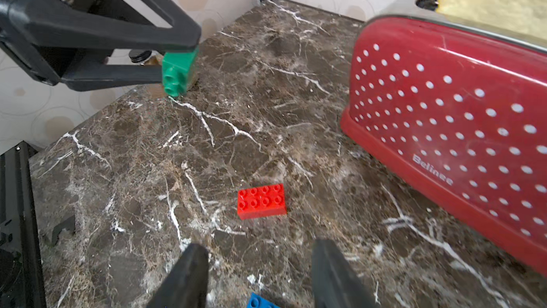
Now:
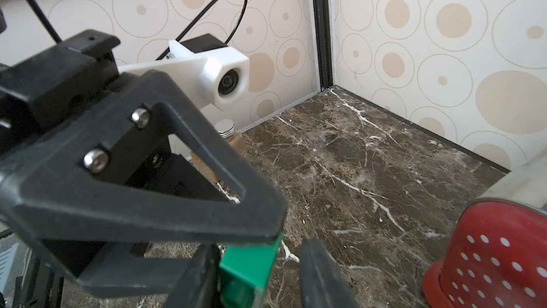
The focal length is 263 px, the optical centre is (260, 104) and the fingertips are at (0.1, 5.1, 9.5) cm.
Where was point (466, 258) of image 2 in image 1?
[358, 77]
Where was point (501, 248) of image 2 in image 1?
[375, 53]
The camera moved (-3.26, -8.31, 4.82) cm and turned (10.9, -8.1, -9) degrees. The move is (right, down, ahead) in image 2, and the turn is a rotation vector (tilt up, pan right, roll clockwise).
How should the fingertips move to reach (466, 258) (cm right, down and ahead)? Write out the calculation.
In image 1: (358, 77)
Lens distortion: small, but non-square pixels can throw off triangulation
Depth by eye ≈ 24.4 cm
Right of the camera ≈ 19.1 cm
Down from the camera ≈ 13.4 cm
From the fingertips = (right, down, depth) - fingertips = (19.1, 13.4, 24.4) - (0.1, 5.1, 9.5) = (19.0, 8.3, 14.9) cm
Between the fingers? no
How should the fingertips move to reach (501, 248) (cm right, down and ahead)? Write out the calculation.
In image 1: (375, 53)
Lens distortion: small, but non-square pixels can throw off triangulation
Depth by eye ≈ 20.9 cm
Right of the camera ≈ 19.2 cm
Down from the camera ≈ 10.7 cm
From the fingertips = (right, down, depth) - fingertips = (19.2, 10.7, 20.9) - (0.1, 5.1, 9.5) = (19.1, 5.6, 11.4) cm
Between the fingers? no
